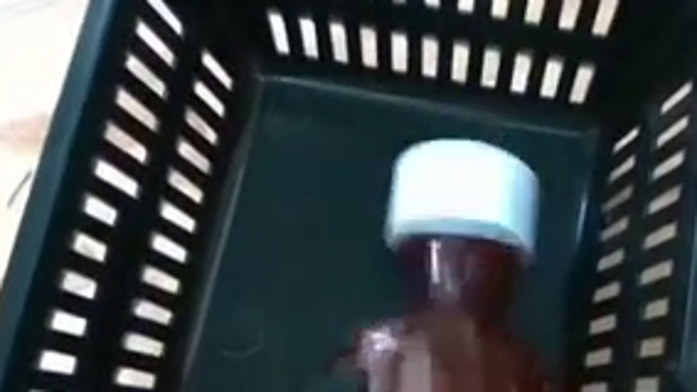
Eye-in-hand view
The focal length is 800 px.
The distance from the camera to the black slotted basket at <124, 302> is 6.2 inches.
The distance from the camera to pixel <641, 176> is 6.1 inches.
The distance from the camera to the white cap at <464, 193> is 5.6 inches.
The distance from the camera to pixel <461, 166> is 5.7 inches.
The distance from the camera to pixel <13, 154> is 7.7 inches.
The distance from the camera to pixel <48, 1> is 8.1 inches.
